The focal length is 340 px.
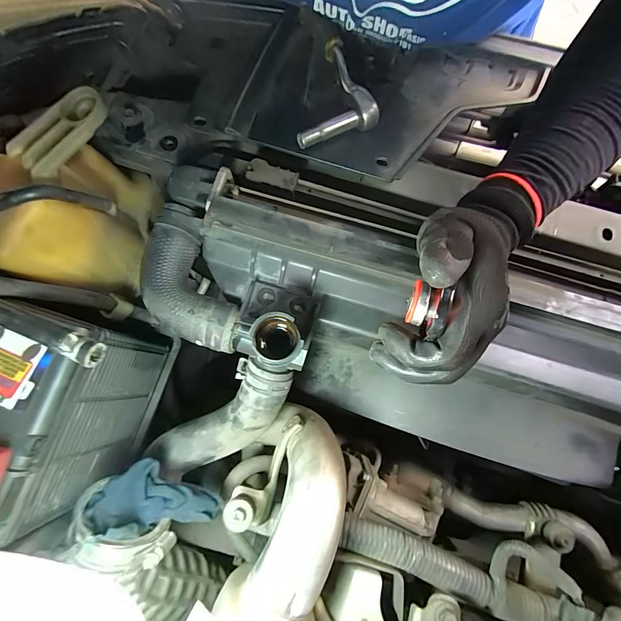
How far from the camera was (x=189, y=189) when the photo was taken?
1.045 ft

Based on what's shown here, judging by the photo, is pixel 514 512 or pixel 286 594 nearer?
pixel 286 594

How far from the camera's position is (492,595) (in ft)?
0.93

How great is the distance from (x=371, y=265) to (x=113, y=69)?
35.9 centimetres

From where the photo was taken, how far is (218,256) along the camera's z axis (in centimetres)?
32.4

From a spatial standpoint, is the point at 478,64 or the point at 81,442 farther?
the point at 478,64

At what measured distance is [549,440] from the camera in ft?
1.11

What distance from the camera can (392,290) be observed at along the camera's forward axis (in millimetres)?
310

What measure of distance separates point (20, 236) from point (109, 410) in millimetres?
169

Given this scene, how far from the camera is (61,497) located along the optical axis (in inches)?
11.73

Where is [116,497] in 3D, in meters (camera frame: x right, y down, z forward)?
(-0.148, 0.143, 0.263)

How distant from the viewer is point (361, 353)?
38.7 cm

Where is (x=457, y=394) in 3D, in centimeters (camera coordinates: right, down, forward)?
(14.9, 8.5, 34.9)

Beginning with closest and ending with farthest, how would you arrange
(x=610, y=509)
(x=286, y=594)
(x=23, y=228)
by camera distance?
(x=286, y=594), (x=23, y=228), (x=610, y=509)

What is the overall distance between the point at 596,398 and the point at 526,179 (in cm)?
22.2

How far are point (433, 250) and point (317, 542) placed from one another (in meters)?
0.21

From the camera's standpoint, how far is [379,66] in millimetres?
391

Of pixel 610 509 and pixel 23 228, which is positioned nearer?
pixel 23 228

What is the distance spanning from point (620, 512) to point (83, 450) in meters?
0.67

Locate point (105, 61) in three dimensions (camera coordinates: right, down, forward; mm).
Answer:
(-219, -267, 368)

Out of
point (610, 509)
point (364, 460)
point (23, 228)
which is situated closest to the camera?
point (23, 228)

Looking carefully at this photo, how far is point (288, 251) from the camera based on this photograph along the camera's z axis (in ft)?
1.03

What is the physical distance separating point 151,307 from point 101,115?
15.9 cm
